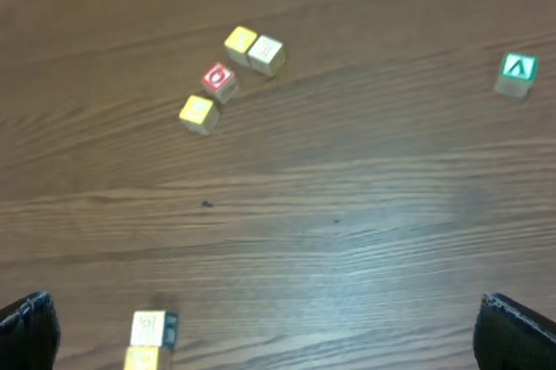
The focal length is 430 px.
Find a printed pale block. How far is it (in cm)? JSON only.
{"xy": [154, 325], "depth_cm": 39.1}
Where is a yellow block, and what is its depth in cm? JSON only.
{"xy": [148, 358], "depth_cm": 38.1}
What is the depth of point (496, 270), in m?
0.376
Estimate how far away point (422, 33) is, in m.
0.487
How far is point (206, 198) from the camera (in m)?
0.464
